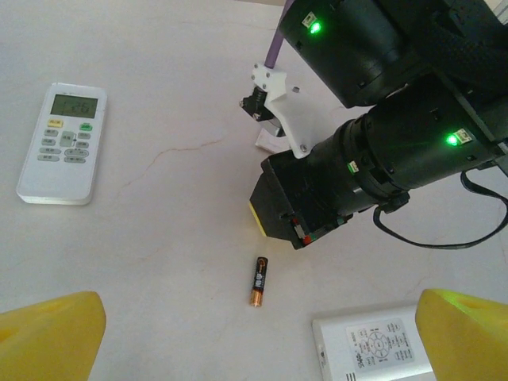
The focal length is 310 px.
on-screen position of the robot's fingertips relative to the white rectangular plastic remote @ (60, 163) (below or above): below
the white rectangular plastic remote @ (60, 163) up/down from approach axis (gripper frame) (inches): down by 1
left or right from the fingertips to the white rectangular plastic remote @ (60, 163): left
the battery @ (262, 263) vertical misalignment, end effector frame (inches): down by 4
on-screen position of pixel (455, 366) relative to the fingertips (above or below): below
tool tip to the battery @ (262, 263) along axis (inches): 6
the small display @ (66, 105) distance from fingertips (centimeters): 30
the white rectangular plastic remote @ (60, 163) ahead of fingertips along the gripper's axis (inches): 7
